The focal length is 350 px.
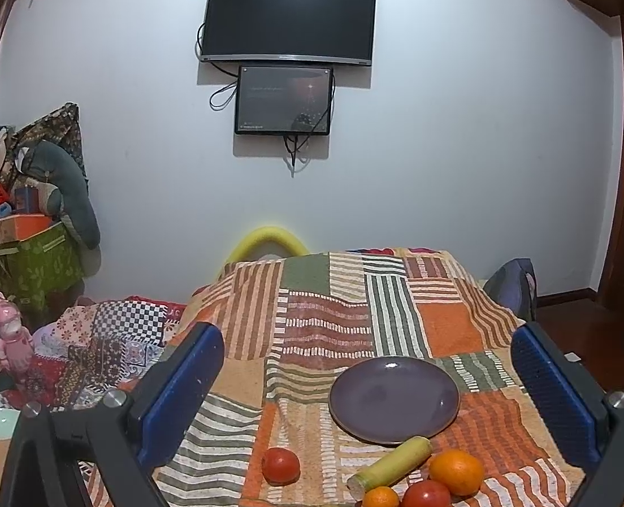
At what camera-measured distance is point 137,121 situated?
4.373ft

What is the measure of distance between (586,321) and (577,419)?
227.4cm

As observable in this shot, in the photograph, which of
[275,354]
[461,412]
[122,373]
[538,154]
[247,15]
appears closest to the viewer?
[461,412]

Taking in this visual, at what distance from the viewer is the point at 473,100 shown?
1.417 meters

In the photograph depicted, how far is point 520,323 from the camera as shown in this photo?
0.680 meters

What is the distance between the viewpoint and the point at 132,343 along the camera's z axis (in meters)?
0.845

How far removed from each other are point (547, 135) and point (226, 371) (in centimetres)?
190.3

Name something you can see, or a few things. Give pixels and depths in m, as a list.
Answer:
- cluttered bed (85, 347): 0.810 m
- empty purple plate (393, 399): 0.484 m
- patchwork cloth (345, 313): 0.716 m

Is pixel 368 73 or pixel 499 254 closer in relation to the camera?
pixel 368 73

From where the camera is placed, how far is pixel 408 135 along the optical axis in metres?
1.455

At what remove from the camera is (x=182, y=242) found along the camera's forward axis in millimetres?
1521

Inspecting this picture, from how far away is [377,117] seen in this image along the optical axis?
142.0 cm

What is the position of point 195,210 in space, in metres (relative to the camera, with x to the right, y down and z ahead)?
(-0.522, -0.181, 1.482)

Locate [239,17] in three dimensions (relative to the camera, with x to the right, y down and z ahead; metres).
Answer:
(-0.342, -0.953, 1.173)

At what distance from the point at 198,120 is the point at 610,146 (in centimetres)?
242.3

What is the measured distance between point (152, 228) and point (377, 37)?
1329 millimetres

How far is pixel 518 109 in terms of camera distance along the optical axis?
1.443 m

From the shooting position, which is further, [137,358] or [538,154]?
[538,154]
